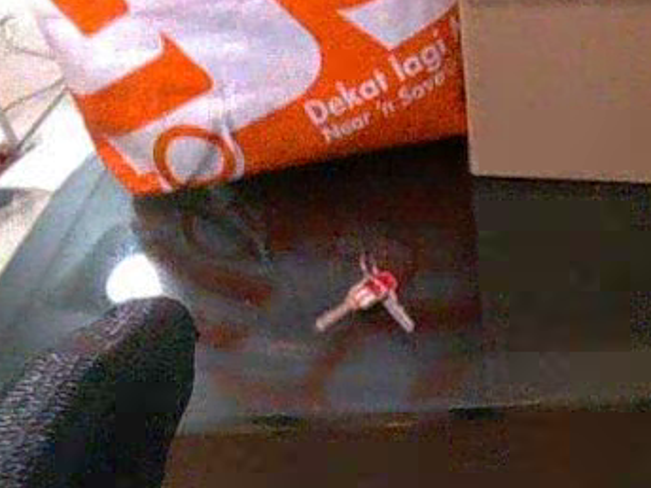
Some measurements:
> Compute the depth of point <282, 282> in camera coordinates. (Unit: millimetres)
~472 mm
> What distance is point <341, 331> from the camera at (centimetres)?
~43.1 cm
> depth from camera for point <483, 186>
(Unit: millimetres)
~505 mm
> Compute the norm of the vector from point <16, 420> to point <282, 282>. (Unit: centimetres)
~40.2 cm
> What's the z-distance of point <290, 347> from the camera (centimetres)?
~43.1 cm
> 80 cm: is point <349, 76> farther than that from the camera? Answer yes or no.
no
